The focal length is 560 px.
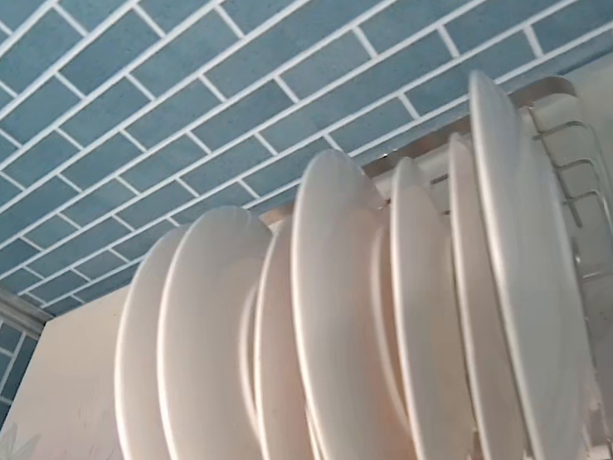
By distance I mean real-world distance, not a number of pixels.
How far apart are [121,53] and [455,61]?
32.2 centimetres

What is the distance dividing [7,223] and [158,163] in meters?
0.28

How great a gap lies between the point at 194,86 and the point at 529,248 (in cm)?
45.1

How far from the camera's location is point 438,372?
215 mm

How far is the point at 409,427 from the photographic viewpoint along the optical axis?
238mm

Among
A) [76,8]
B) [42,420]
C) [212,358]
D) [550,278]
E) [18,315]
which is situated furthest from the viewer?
[18,315]

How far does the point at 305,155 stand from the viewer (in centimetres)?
63.1

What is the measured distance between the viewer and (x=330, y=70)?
548mm

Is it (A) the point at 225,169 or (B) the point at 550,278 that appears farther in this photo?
(A) the point at 225,169

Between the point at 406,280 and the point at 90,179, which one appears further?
the point at 90,179

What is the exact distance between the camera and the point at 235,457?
0.858 ft

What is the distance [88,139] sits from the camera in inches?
25.61

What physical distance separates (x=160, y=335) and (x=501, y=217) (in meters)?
0.16

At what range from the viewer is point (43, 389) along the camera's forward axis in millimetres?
798

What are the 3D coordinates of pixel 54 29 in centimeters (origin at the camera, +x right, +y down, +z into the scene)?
(-23.8, -17.6, 54.8)

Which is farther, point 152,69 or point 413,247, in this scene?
point 152,69

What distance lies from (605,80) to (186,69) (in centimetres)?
38.2

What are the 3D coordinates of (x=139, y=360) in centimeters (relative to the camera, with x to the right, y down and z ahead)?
(-7.9, 6.0, 26.9)

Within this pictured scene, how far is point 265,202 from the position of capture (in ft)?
2.29

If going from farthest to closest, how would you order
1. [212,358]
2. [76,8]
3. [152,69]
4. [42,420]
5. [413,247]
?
1. [42,420]
2. [152,69]
3. [76,8]
4. [212,358]
5. [413,247]

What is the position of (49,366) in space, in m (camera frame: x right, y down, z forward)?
(-0.373, 0.189, 0.823)

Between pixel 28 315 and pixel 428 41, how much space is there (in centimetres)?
76.4

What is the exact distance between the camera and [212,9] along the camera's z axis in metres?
0.52
